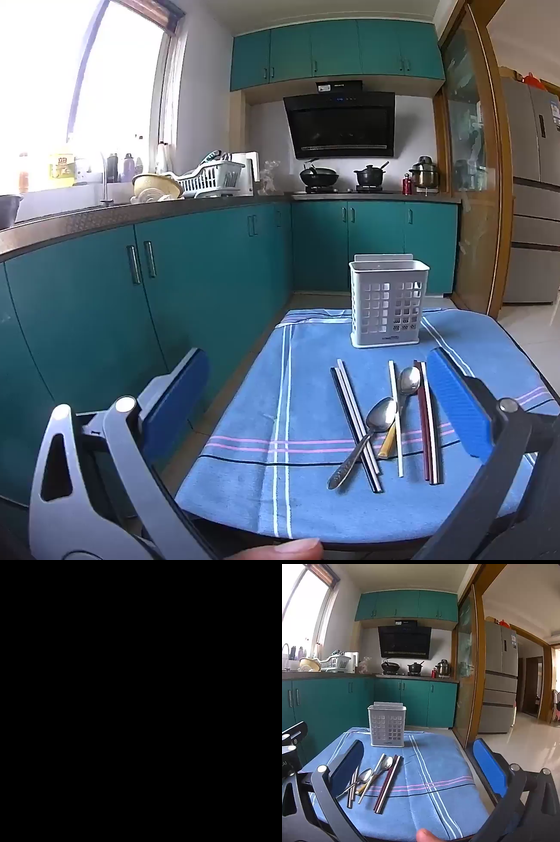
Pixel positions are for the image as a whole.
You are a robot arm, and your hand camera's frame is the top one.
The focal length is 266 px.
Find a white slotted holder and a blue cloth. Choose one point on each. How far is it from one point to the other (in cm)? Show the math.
White slotted holder: at (388, 302), depth ≈ 47.7 cm
Blue cloth: at (308, 345), depth ≈ 52.0 cm
Offset across the image ≈ 17.4 cm
Depth offset = 52.0 - 47.7 = 4.3 cm
Distance = √(offset across the image² + depth offset²) = √(17.4² + 4.3²) = 17.9 cm
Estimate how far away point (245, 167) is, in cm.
134.9
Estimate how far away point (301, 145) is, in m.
2.207
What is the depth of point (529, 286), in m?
1.638
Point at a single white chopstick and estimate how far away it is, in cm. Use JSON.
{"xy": [397, 415], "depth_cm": 31.0}
